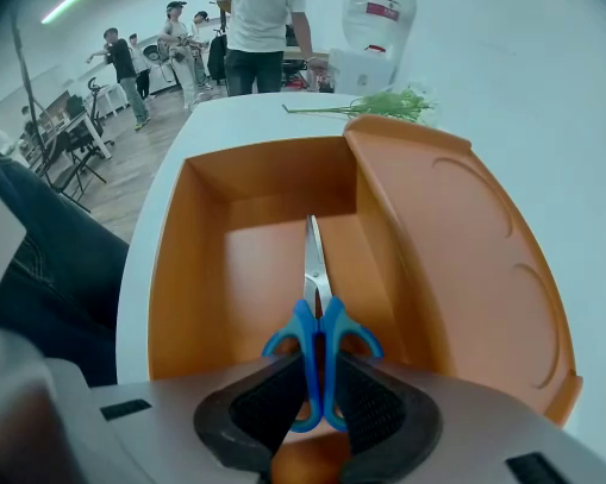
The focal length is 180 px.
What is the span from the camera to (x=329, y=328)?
9.9cm

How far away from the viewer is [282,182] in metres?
0.164

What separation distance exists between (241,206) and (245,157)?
0.159ft

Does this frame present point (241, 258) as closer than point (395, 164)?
No

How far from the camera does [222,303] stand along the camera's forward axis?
5.07 inches

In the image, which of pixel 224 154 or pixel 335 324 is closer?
pixel 335 324

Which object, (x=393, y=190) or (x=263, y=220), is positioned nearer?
(x=393, y=190)

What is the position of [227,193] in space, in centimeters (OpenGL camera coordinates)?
(-7.0, 4.6, -16.4)

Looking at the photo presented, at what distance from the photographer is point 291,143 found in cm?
13.5

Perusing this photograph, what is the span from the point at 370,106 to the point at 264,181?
0.258 m

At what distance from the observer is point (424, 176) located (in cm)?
11.4

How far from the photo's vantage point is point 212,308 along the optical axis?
0.127m

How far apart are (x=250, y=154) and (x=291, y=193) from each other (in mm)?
54

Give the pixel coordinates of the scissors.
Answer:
[319, 333]

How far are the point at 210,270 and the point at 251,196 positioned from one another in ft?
0.258

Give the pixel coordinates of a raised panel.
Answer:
[472, 268]

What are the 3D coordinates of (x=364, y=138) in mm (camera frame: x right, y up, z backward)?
(47, 83, -130)

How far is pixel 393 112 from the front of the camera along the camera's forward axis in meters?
0.252

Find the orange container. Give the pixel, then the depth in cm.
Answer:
(193,277), 12.3 cm

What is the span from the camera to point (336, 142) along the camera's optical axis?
137 millimetres
